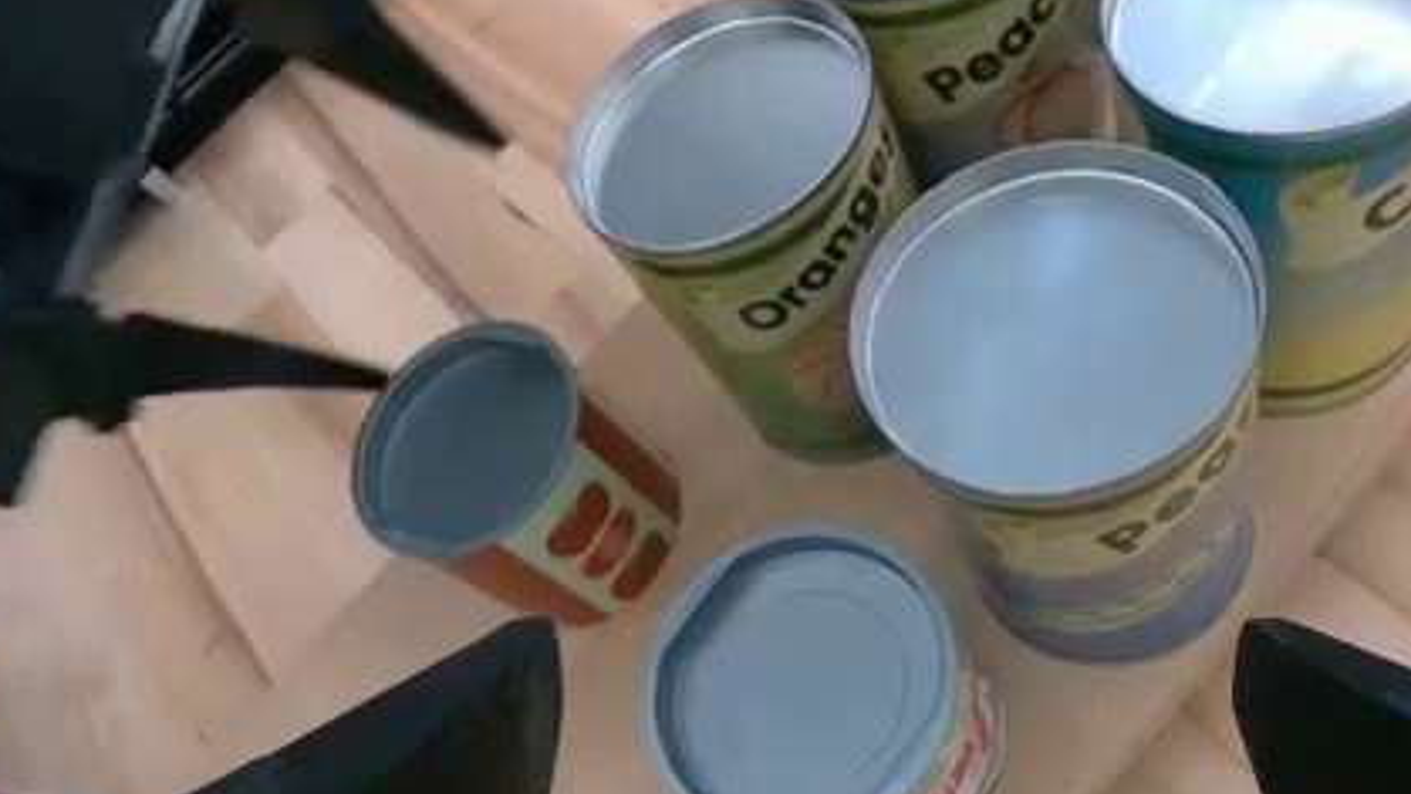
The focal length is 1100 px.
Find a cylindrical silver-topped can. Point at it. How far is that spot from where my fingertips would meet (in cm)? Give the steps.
Where the fingertips would meet: at (914, 656), depth ≈ 10.9 cm
Cylindrical silver-topped can: at (740, 174), depth ≈ 21.9 cm
Forward = object depth - fingertip depth = 21.9 - 10.9 = 11.0 cm
Right of the fingertips ≈ -2.4 cm
Down from the fingertips ≈ -7.8 cm
Total distance = sqrt(forward^2 + right^2 + down^2) = sqrt(11.0^2 + (-2.4)^2 + (-7.8)^2) = 13.7 cm
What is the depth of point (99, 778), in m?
0.397
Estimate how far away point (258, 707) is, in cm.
32.6
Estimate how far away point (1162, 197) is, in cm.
18.8
